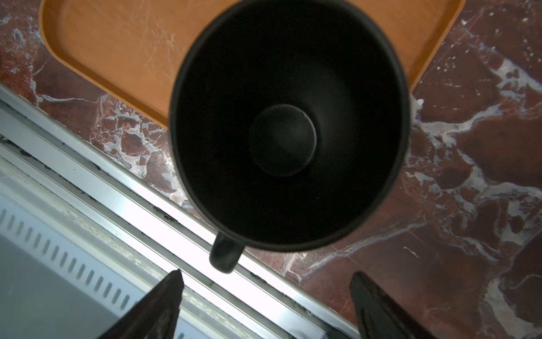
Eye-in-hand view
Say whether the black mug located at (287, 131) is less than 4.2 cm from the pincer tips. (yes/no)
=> no
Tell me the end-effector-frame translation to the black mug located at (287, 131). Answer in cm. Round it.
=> 2 cm right, 4 cm up, 9 cm forward
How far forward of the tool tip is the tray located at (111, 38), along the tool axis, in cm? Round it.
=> 15 cm
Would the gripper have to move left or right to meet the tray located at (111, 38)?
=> left
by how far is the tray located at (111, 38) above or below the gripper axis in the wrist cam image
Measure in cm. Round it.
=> 11 cm up
